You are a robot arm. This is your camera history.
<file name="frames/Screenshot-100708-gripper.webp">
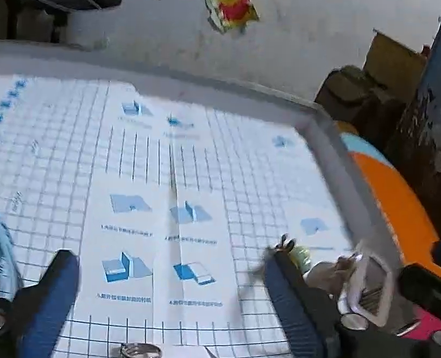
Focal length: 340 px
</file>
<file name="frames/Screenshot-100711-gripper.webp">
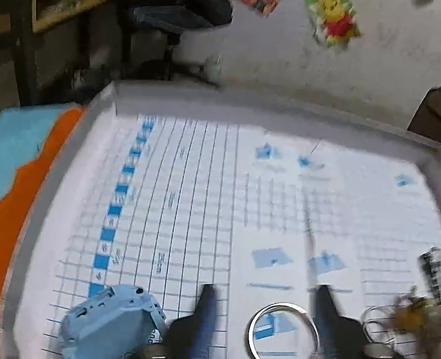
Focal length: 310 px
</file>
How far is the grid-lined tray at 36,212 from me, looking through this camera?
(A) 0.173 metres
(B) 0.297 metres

A

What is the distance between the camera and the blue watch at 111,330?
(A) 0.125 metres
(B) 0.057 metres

A

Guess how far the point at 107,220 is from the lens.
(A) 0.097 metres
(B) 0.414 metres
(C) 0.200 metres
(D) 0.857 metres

C

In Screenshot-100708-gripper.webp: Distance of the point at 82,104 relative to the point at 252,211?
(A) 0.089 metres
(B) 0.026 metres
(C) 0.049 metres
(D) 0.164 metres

D

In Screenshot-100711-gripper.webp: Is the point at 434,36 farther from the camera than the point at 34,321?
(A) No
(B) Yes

B

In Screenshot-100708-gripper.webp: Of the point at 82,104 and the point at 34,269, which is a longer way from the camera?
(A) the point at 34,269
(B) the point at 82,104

B

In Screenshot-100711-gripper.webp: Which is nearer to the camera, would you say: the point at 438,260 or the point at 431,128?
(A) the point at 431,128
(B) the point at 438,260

B

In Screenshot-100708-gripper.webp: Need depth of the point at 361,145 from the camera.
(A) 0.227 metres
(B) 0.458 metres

B

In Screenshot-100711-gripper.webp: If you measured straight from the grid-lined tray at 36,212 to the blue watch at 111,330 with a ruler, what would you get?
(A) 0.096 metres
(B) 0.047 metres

A

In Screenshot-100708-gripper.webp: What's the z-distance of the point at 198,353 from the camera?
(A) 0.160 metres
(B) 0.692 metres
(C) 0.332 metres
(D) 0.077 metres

A

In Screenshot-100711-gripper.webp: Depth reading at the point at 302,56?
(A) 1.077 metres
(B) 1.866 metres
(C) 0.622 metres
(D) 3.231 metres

B

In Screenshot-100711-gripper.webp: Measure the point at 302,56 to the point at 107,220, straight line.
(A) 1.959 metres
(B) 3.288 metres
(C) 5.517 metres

A

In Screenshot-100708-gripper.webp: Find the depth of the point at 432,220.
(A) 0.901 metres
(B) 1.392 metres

A

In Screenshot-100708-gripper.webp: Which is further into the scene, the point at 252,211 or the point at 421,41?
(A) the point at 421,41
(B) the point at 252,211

A

